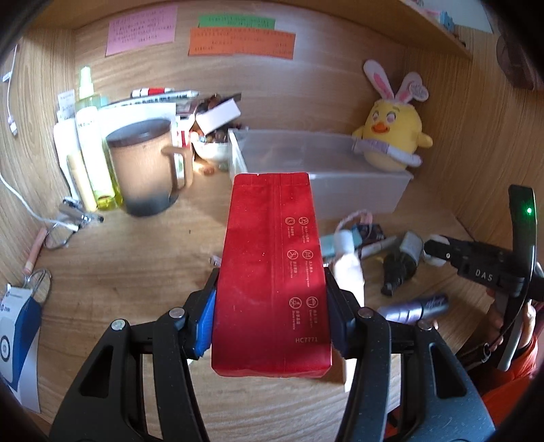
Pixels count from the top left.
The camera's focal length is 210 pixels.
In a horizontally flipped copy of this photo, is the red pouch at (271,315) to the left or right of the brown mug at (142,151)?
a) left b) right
a

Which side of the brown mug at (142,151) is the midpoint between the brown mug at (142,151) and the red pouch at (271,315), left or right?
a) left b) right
b

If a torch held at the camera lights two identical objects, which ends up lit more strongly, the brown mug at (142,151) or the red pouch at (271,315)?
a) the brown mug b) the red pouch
b

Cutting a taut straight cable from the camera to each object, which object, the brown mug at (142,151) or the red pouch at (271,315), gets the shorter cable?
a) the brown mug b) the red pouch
b

